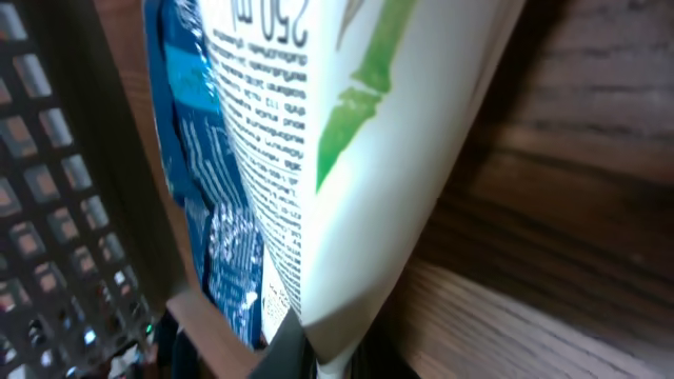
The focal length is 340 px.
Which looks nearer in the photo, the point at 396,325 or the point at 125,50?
the point at 396,325

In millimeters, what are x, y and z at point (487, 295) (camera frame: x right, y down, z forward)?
(40, 28, 88)

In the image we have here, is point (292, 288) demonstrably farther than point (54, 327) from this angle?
No

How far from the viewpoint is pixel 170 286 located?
0.366 metres

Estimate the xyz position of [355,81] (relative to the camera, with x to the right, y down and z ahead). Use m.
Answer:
(0.003, -0.014, 0.046)

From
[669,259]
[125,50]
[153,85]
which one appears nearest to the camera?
[669,259]

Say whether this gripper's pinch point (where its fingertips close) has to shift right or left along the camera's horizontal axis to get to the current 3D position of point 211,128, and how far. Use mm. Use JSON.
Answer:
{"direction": "left", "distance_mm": 38}

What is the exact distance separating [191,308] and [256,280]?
1.075 ft

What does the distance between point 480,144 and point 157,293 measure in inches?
14.63

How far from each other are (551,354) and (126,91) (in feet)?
0.992

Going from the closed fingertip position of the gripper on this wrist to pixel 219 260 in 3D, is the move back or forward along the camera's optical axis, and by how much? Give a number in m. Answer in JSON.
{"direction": "forward", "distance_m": 0.049}

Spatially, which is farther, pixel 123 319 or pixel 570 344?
pixel 123 319

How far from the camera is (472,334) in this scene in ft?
0.318

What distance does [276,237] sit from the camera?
7.1 cm

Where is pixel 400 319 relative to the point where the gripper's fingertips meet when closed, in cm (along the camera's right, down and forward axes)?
(2.3, 1.1, 2.4)

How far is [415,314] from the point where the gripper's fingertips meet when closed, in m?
0.033

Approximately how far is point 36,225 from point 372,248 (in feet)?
1.005

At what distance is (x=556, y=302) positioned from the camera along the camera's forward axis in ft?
0.247

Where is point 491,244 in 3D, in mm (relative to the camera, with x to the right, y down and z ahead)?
(38, 14, 82)

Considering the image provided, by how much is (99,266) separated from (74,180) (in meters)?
0.082

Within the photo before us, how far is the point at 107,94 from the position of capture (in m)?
0.279

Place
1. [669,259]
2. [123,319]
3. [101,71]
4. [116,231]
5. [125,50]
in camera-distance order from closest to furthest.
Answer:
[669,259] → [125,50] → [101,71] → [116,231] → [123,319]

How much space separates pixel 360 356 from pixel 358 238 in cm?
2.4

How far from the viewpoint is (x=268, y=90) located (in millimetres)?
54

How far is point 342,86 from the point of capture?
0.047 metres

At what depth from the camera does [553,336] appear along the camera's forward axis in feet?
0.259

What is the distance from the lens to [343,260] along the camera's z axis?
63 millimetres
